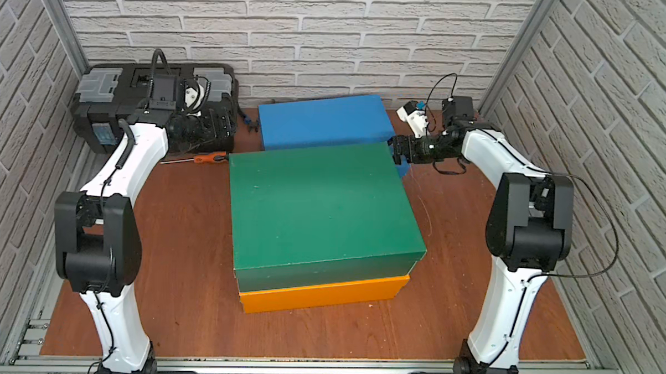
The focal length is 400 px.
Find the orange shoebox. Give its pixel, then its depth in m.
(357, 291), 0.782 m
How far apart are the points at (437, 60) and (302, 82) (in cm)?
38.7
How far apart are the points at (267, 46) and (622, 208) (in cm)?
86.2
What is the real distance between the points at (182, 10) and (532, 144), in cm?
96.6
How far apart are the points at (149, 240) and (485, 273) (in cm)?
78.5
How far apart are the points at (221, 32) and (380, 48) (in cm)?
43.8
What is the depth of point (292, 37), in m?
1.085
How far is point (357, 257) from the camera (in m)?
0.688
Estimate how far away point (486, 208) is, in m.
1.019
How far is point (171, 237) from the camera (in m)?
0.964
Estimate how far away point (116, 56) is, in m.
1.118
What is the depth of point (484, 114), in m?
1.247
